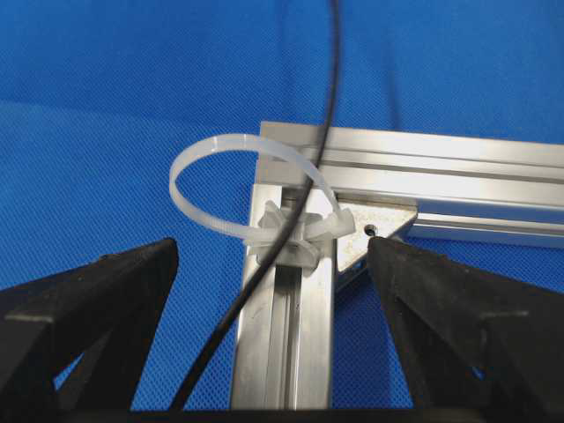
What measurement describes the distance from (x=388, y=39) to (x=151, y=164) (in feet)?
0.43

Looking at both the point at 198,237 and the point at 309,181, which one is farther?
the point at 198,237

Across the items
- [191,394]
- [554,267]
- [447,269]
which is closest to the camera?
[447,269]

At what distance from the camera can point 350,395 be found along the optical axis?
189mm

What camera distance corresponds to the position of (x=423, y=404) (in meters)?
0.12

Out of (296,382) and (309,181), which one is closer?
(296,382)

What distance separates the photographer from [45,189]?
0.23 m

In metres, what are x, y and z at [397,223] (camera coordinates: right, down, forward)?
(0.041, 0.001, 0.197)

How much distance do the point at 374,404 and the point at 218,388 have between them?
5.2 centimetres

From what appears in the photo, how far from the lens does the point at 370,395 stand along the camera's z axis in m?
0.19

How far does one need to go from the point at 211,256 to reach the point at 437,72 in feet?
0.46

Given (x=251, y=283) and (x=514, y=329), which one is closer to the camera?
(x=514, y=329)

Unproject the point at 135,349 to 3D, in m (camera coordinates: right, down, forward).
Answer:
(-0.032, 0.029, 0.127)

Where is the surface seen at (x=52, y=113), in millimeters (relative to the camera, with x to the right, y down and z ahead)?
(-98, -46, 248)

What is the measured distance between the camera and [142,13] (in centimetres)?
28.3

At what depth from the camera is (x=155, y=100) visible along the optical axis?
254 mm

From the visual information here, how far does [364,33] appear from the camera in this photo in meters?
0.28

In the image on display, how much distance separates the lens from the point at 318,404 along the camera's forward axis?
160 millimetres

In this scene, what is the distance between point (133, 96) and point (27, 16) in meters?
0.08

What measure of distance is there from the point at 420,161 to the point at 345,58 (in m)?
0.09

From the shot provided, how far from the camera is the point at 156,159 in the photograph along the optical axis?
23.7 cm

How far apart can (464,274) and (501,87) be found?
181 mm

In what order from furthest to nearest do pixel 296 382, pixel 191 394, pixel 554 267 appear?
pixel 554 267 > pixel 191 394 > pixel 296 382
